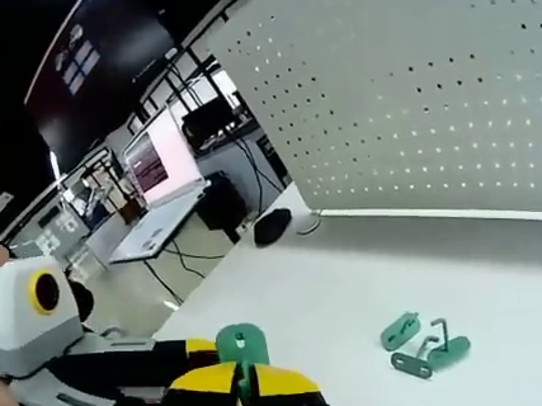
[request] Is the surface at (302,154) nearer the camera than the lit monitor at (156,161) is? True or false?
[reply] true
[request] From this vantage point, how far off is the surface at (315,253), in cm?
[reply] 42
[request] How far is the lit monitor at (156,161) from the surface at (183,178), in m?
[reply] 0.12
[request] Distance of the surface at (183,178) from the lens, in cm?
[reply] 72
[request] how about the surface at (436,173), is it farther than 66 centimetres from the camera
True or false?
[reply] false
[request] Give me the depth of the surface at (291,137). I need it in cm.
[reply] 43
